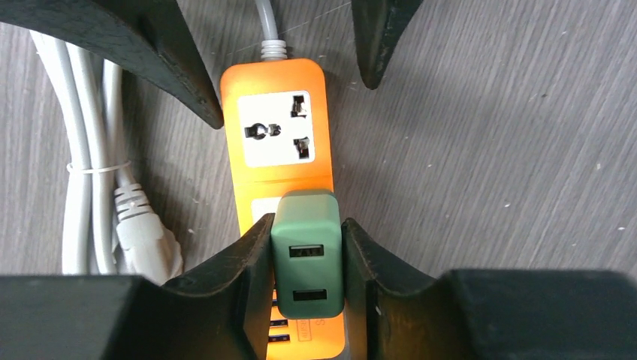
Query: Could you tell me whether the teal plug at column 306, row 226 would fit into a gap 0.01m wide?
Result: no
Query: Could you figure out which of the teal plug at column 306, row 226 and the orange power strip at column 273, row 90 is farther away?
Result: orange power strip
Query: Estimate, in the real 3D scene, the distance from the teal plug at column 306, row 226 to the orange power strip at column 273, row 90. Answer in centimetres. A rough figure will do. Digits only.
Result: 7
